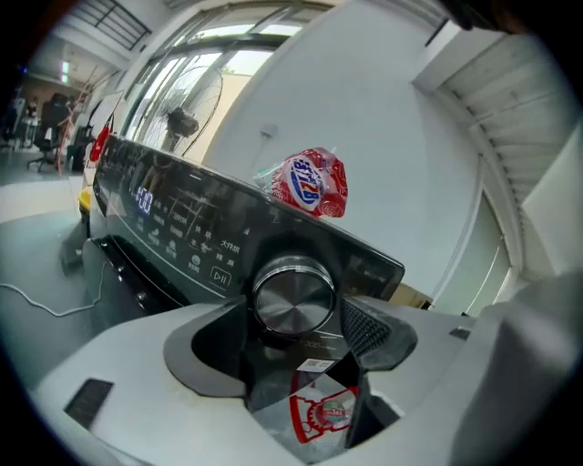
Estimate the distance from the camera to the dark control panel @ (174, 218).
A. 0.094 m
B. 0.049 m
A
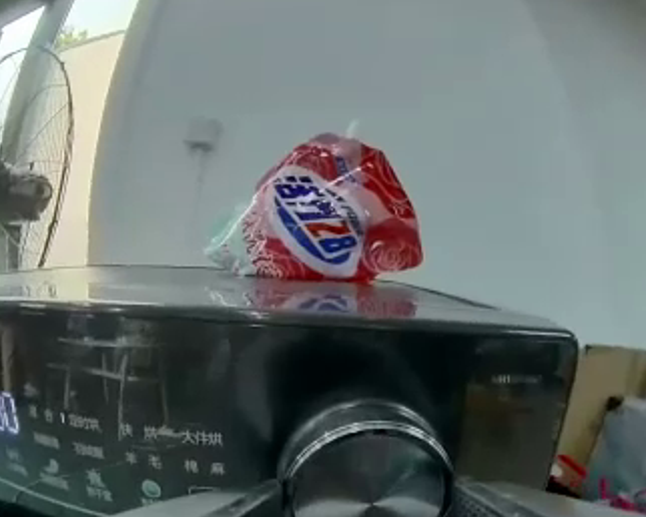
Estimate the distance from the camera to the surface at (277, 81).
A. 1.734 m
B. 3.342 m
C. 0.900 m
C
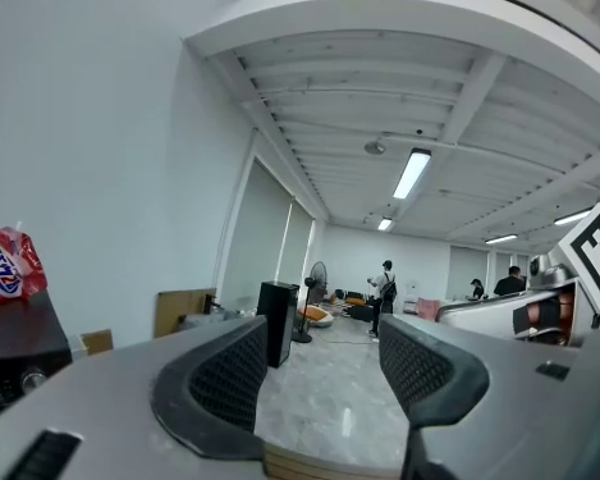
Estimate the distance from the camera to the surface at (154, 255).
A. 2.080 m
B. 1.177 m
C. 3.677 m
B
